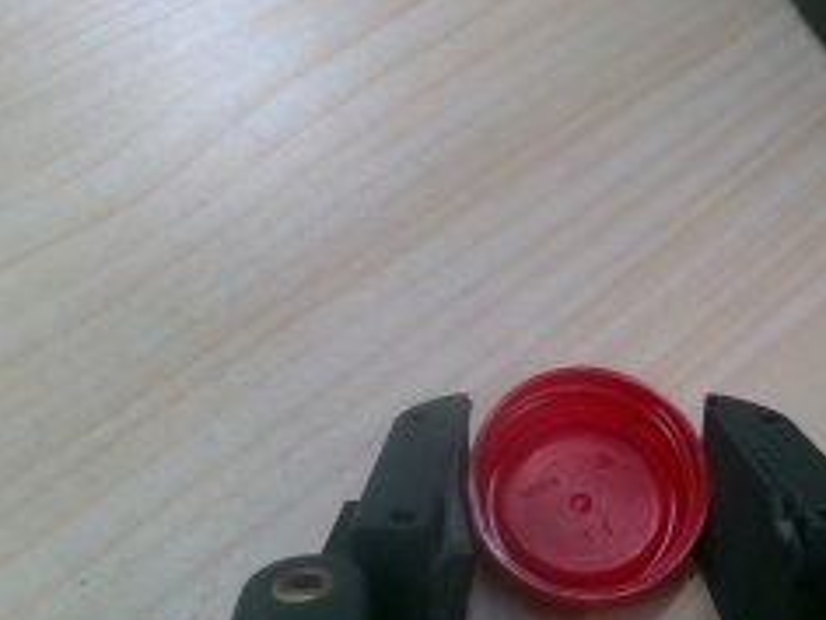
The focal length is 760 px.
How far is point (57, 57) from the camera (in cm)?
15.0
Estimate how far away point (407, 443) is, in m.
0.09
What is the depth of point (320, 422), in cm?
11.9
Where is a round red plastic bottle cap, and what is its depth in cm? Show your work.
Position in the image: (589, 457)
Opposite edges: (591, 369), (591, 604)
Span in pixels = 604 - 369 = 235 px
Physical span ≈ 3.0 cm
Depth = focal length * physical span / span in pixels = 760 * 3.0 / 235 = 9.7 cm
